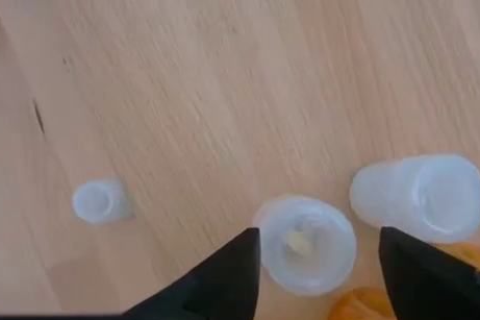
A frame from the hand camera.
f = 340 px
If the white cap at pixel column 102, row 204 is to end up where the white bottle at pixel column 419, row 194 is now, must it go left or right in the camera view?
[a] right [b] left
[a] right
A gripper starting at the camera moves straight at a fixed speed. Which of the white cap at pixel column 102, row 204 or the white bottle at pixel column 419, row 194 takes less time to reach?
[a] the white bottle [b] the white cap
[a] the white bottle
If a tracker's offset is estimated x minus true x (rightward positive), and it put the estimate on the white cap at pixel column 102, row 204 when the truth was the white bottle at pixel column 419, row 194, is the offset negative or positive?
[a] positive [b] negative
[b] negative
